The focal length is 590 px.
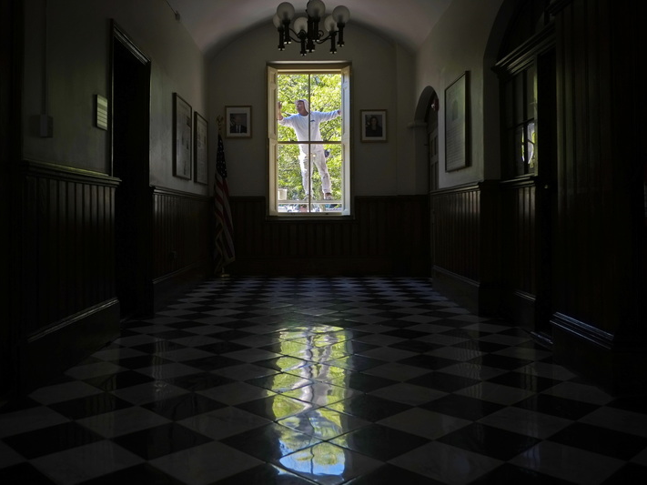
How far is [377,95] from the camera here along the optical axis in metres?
9.05

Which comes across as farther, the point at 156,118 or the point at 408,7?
the point at 408,7

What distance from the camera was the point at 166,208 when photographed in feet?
19.8

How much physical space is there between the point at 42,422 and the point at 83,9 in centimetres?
268

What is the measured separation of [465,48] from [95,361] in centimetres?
454

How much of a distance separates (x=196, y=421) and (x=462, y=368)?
1.60 meters

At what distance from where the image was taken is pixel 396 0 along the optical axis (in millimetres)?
7396

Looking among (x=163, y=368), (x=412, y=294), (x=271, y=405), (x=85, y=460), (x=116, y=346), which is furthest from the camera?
(x=412, y=294)

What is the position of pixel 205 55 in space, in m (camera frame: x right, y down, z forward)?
(-1.70, -2.69, 8.49)

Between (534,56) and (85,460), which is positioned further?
(534,56)

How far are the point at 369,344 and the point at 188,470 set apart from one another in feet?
7.24

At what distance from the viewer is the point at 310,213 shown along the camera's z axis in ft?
30.2

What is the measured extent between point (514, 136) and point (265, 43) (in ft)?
16.7

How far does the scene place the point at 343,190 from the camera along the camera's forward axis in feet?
30.4

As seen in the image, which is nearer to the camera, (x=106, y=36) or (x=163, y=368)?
(x=163, y=368)

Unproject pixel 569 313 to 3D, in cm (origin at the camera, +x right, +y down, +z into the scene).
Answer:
(140, 40, 341)

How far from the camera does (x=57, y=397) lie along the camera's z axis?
9.21 feet

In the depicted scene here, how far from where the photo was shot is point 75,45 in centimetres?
369

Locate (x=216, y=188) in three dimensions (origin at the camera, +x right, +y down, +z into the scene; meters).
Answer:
(-1.56, -0.78, 8.60)

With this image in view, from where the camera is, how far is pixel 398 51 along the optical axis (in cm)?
893

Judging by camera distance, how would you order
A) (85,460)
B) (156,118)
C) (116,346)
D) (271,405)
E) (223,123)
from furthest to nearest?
(223,123) → (156,118) → (116,346) → (271,405) → (85,460)

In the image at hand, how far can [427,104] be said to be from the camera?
28.0 ft

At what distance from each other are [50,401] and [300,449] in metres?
1.32
